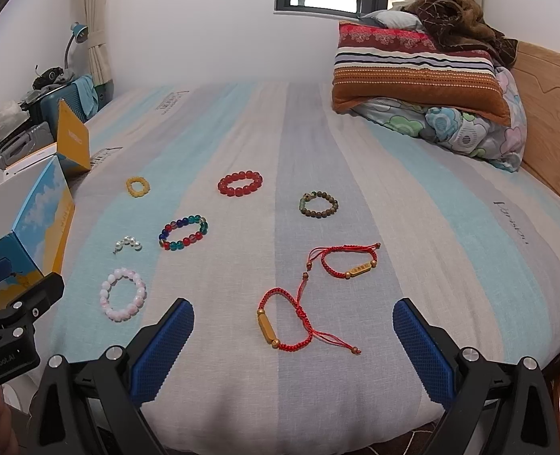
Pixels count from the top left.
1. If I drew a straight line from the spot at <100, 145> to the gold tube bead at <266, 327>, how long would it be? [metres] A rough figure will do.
0.81
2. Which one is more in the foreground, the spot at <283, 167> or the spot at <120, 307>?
spot at <120, 307>
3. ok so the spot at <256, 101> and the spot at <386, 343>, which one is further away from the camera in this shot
spot at <256, 101>
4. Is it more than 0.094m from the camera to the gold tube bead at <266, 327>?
yes
